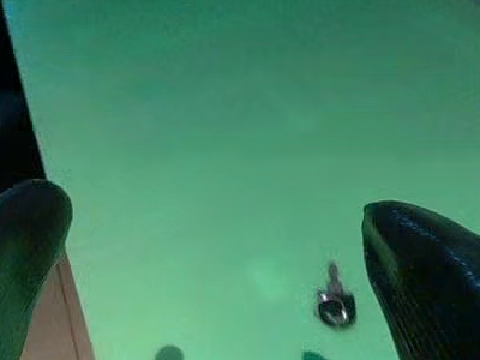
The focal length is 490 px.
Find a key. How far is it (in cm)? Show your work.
Pixel: (335, 304)
Edge pixels: (317, 295), (352, 295)
Apparent size = 352 - 317 = 35 px
Real size ≈ 1.9 cm
Depth = focal length * real size / apparent size = 490 * 1.9 / 35 = 26.6 cm
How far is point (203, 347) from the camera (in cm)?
27.1
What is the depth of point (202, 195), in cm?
34.5
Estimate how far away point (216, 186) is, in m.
0.349
